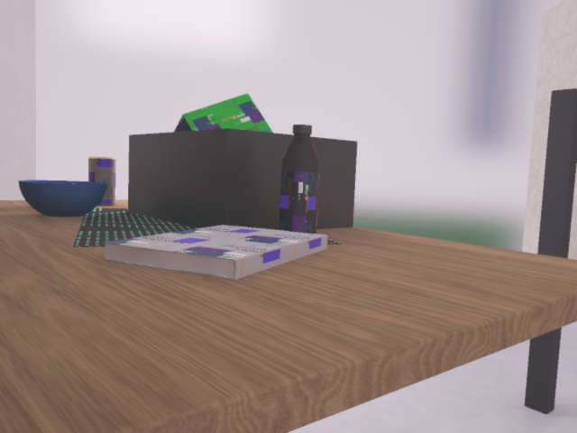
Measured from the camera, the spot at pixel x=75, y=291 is 427 millimeters away.
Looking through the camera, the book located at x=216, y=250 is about 544 millimeters away.
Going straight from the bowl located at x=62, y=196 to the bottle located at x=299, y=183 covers 469 millimeters.
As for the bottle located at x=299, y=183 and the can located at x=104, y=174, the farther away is the can.
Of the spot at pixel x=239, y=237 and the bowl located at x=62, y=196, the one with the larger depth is the bowl located at x=62, y=196.
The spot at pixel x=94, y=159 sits 1266 millimeters from the camera.
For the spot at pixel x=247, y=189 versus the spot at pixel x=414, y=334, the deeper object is the spot at pixel x=247, y=189.
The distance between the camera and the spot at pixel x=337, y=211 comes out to 988 millimeters.
